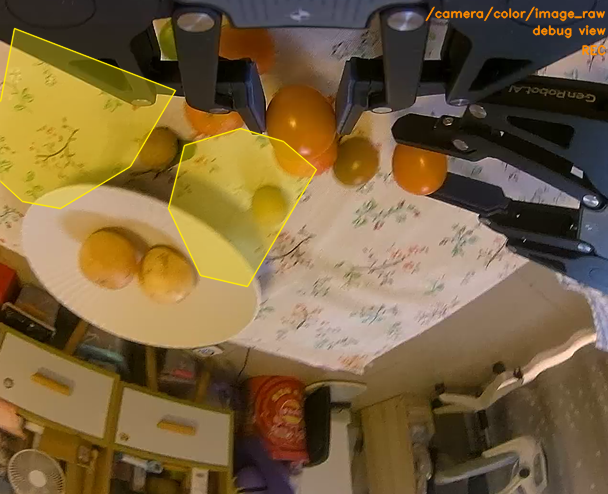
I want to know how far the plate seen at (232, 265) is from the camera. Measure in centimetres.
The camera is 26.0 cm from the plate seen at (232, 265).
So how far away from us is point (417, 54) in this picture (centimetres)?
The camera is 6.3 cm from point (417, 54).
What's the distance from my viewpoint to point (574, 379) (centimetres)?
Estimated at 143.8 cm.
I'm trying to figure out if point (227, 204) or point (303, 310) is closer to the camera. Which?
The nearer one is point (227, 204).
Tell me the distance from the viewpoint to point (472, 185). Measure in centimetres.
Roughly 18.3 cm.
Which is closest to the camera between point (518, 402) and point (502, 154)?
It's point (502, 154).
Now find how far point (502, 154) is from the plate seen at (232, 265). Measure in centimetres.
They're about 19.9 cm apart.
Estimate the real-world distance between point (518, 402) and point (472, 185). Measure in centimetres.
Just about 211.2 cm.
